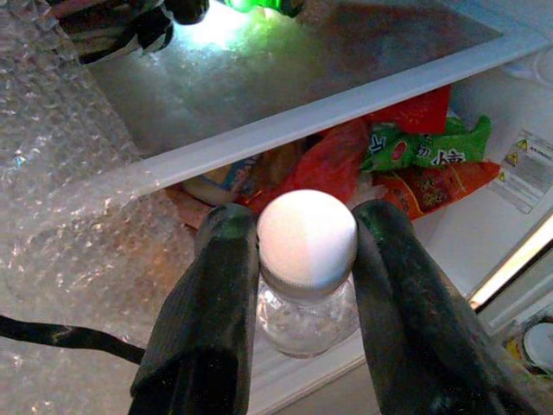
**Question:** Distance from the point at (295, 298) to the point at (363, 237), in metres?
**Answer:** ~0.023 m

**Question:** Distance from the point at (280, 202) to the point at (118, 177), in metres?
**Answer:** ~0.155 m

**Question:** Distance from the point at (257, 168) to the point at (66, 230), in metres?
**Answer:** ~0.295 m

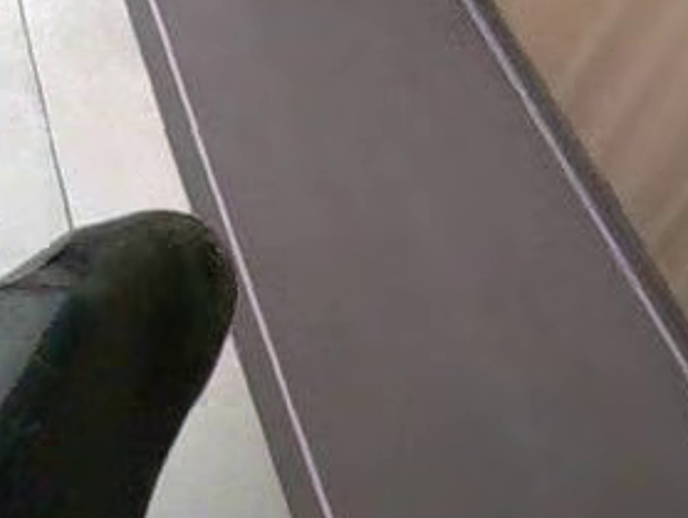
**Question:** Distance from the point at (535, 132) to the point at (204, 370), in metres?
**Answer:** ~1.154 m

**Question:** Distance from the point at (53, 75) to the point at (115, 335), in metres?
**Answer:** ~0.985 m

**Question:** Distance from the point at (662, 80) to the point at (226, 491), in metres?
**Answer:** ~0.681 m

